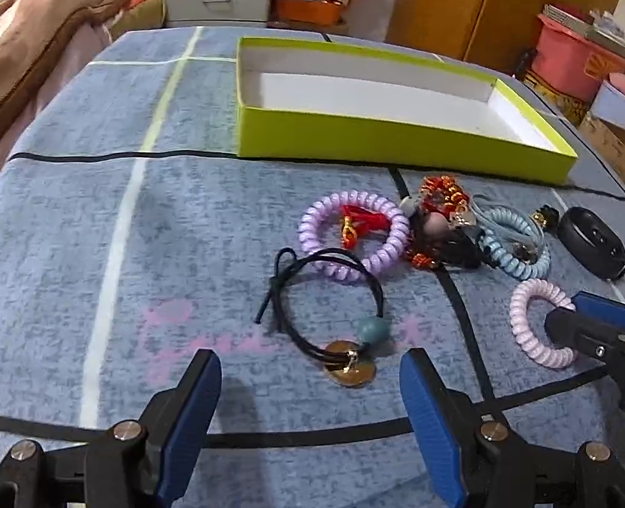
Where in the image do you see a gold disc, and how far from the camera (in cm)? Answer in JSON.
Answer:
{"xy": [352, 373], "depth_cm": 13.8}

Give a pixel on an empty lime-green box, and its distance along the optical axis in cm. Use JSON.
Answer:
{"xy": [375, 138], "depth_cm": 22.0}

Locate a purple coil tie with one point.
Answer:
[353, 229]

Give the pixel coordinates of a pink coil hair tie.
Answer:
[537, 321]

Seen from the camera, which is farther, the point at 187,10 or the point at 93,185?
the point at 187,10

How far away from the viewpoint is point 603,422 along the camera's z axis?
0.437 ft

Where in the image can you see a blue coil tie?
[512,239]

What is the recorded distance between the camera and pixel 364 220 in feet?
0.607

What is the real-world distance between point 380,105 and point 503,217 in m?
0.144

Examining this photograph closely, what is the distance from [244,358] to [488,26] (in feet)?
4.020

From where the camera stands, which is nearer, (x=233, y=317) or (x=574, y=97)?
(x=233, y=317)

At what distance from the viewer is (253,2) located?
44.18 inches

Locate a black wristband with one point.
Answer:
(592,241)

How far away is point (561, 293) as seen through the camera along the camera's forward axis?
180mm

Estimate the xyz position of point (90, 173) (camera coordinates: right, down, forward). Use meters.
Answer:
(-0.127, -0.047, 0.186)

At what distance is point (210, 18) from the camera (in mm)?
1141

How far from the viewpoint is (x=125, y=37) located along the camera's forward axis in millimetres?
350

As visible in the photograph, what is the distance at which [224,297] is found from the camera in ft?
0.504

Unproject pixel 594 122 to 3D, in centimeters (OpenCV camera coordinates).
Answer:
(63.7, -29.9, 63.7)

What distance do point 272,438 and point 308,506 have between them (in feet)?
0.088

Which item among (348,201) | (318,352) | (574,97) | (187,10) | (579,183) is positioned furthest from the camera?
(187,10)

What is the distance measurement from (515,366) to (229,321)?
130 millimetres

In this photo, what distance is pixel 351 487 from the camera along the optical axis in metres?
0.106
